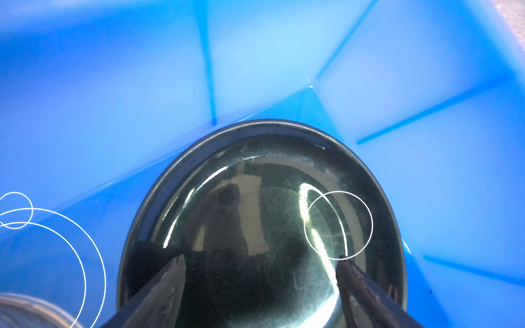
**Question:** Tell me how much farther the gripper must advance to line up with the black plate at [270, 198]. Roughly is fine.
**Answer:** 1 in

